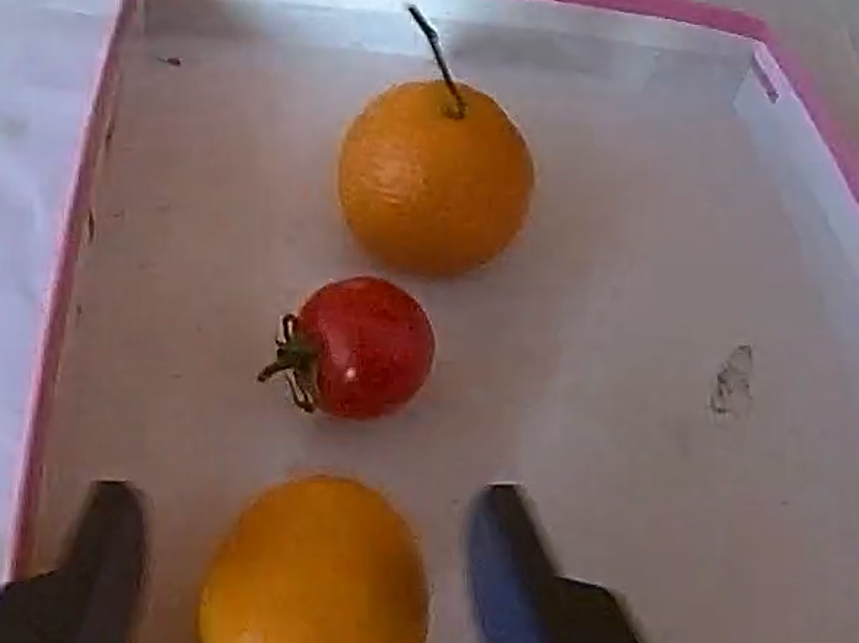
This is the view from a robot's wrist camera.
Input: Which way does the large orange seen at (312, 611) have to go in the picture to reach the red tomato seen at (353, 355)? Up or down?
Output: Up
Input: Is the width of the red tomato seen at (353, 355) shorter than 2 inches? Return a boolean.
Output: True
